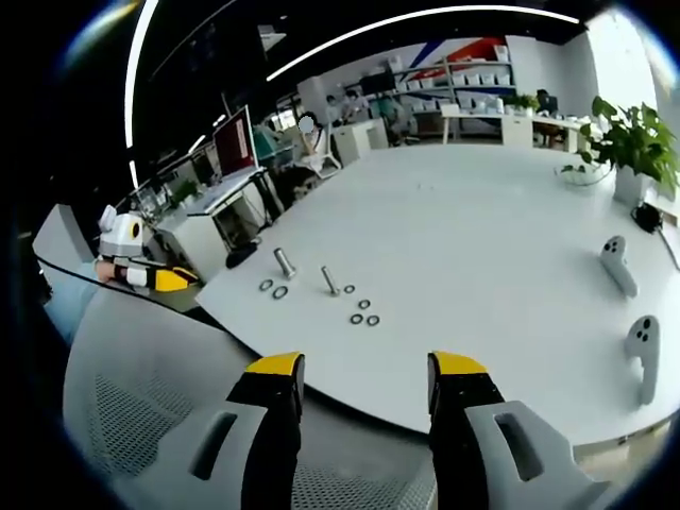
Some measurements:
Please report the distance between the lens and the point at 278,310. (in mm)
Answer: Roughly 389 mm.
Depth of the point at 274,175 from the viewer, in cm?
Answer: 246.1 cm from the camera.
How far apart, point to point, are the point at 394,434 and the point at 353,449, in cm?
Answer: Roughly 4.9 cm in a straight line.
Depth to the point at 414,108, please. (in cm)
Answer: Looks like 436.5 cm.
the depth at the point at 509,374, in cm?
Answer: It's roughly 19.1 cm from the lens.
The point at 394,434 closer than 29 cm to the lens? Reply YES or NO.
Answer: YES
